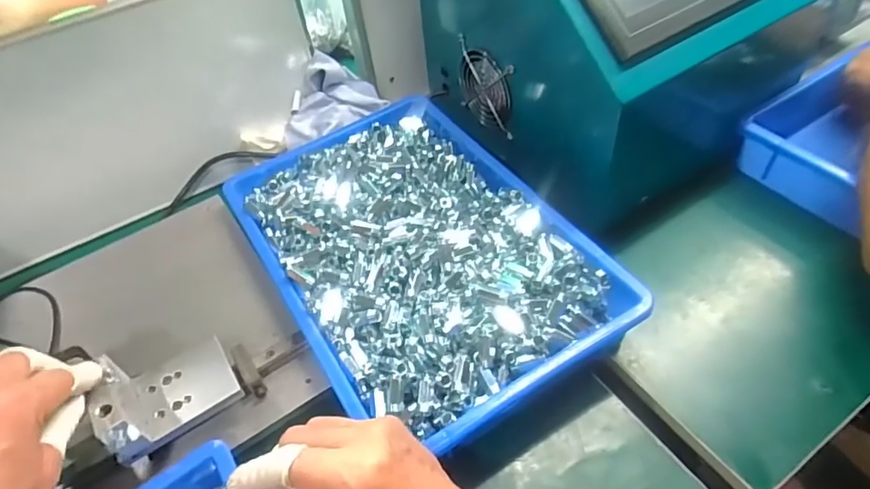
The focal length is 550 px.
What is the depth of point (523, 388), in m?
0.480
